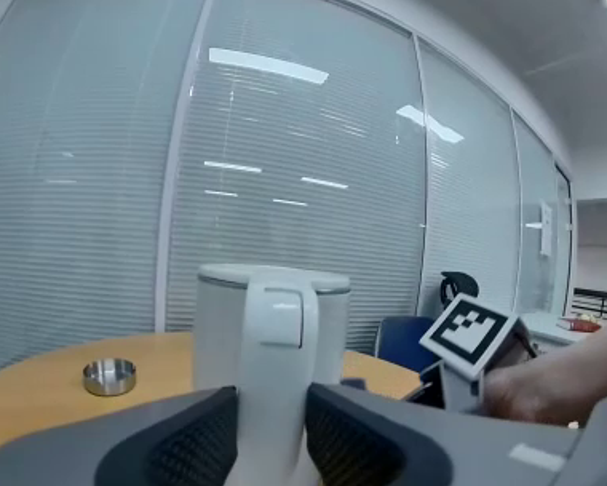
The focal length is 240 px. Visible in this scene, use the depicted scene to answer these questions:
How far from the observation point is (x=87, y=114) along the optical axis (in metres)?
0.61

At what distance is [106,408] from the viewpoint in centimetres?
25.4

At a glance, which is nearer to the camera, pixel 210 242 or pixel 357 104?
pixel 210 242

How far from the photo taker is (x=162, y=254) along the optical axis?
695 mm

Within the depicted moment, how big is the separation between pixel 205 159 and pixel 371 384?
84.3 centimetres

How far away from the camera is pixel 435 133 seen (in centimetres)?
119.3

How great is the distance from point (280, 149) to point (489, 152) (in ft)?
4.81

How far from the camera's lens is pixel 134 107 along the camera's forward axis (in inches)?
26.84

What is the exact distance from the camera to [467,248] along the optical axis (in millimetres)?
1249

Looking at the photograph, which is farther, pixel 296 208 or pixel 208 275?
pixel 296 208

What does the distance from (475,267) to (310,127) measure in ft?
3.91

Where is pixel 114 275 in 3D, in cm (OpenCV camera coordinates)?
(-61.1, 9.4, 63.9)

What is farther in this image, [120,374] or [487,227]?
[487,227]

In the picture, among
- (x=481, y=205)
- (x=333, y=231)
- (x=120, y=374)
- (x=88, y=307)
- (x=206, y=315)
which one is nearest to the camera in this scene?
(x=206, y=315)

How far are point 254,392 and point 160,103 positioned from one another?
3.182 ft

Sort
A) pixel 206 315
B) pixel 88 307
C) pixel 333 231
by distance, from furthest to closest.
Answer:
pixel 333 231, pixel 88 307, pixel 206 315

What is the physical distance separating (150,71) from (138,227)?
0.60 m

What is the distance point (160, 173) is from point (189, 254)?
293 mm

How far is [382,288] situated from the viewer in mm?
1018

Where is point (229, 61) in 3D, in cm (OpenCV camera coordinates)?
(-27.2, -72.3, 81.7)

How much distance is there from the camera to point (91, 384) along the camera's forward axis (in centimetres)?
28.1

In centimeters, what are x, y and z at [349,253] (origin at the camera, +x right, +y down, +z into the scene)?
(18.2, 4.0, 96.1)

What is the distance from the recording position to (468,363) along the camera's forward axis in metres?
0.16
